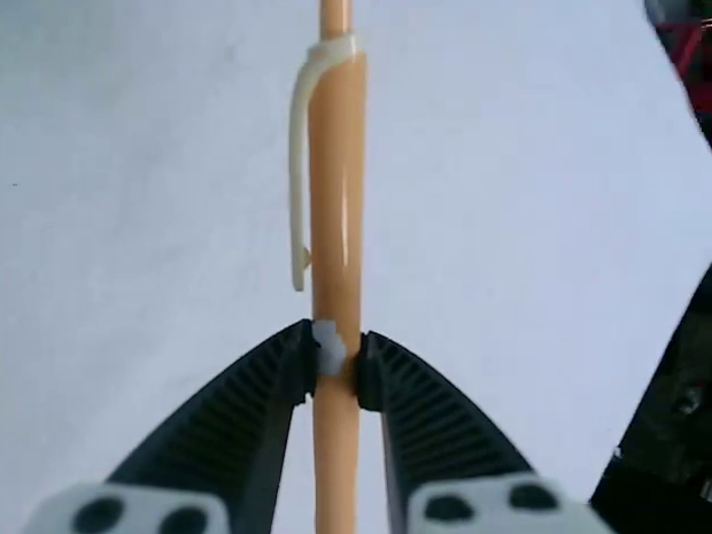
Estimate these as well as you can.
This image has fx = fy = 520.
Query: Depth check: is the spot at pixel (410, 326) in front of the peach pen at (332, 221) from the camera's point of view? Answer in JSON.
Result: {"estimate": false}
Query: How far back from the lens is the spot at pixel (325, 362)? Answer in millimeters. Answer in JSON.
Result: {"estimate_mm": 132}
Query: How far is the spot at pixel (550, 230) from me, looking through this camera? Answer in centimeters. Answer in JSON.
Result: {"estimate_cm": 40.3}
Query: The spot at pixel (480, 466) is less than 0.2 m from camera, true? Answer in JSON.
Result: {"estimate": true}
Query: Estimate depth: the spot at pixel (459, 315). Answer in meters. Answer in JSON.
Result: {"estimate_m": 0.366}
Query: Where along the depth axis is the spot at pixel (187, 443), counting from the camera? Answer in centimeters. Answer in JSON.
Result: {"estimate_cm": 9.2}
